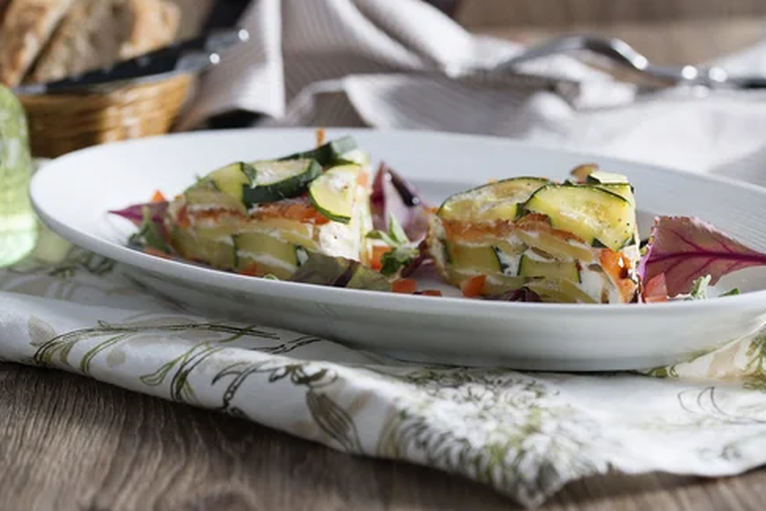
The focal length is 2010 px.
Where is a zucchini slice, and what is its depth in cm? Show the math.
Location: (585, 213)
Edge pixels: (529, 198), (634, 227)
Span in the image = sqrt((634 - 529)^2 + (227 - 198)^2) = 109 px
Physical span: about 4.1 cm
Distance from the camera = focal length * physical span / span in the image = 2010 * 4.1 / 109 = 75.6 cm
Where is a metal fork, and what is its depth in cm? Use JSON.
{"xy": [691, 73], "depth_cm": 108.0}
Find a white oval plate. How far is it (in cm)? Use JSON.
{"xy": [453, 318], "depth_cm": 70.1}
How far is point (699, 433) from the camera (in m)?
0.68
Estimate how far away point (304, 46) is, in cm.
109.9
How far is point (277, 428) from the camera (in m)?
0.69
